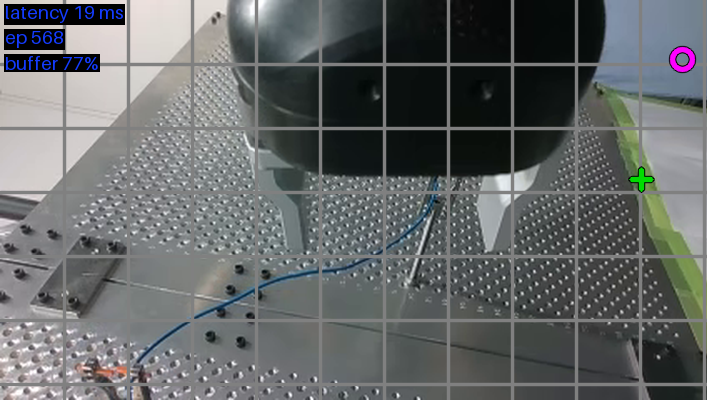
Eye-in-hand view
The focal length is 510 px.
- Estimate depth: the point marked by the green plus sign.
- 81.9 centimeters
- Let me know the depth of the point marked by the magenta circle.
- 104.8 centimeters
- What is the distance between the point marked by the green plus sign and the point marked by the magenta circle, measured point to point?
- 41.2 centimeters
